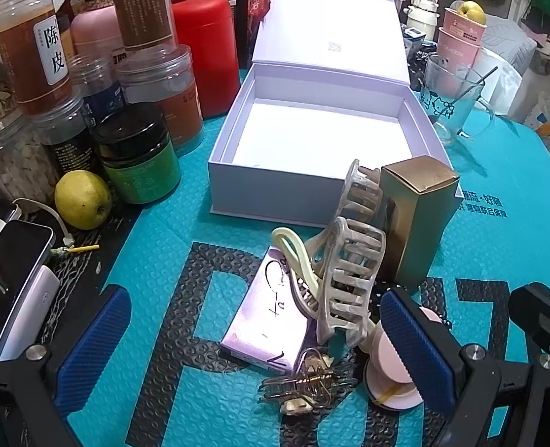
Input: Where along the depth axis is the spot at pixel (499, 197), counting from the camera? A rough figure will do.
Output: Roughly 312 millimeters.
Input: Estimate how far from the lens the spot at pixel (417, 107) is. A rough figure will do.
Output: Roughly 333 millimeters.
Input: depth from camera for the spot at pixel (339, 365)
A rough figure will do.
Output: Roughly 192 millimeters.
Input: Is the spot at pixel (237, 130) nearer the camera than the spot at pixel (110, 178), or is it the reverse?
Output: The spot at pixel (110, 178).
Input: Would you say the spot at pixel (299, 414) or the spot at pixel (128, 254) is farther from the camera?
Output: The spot at pixel (128, 254).
